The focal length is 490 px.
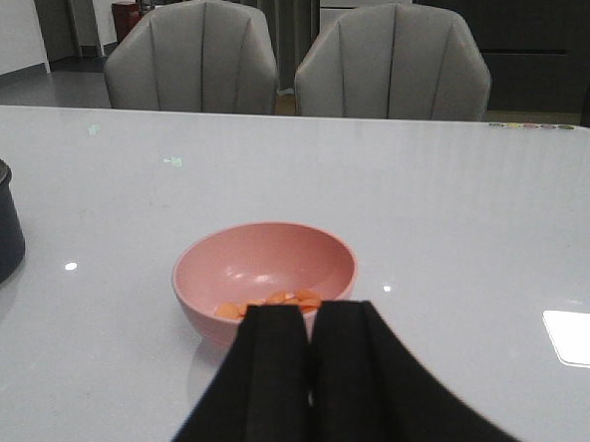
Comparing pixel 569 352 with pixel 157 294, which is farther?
pixel 157 294

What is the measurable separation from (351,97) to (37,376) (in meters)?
1.070

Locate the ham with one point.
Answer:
(271, 302)

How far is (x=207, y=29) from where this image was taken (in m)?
1.341

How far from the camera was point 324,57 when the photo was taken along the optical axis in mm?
1222

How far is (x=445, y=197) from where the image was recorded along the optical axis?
589 mm

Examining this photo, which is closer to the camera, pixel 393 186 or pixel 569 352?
pixel 569 352

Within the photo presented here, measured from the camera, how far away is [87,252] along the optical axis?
49.5 centimetres

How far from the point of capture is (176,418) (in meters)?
0.318

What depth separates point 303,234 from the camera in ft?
1.402

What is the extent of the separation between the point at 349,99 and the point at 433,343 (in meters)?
0.994

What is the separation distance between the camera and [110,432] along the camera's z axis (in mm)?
309

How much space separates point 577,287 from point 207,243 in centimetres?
32.3

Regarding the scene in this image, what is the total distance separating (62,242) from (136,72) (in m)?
0.922

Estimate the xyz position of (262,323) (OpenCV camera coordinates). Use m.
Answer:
(-0.007, 0.022, 0.106)

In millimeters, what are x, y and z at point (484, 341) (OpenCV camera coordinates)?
(143, 91, 370)

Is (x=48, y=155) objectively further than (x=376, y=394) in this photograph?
Yes

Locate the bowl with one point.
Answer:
(263,268)

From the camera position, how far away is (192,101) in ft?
4.544
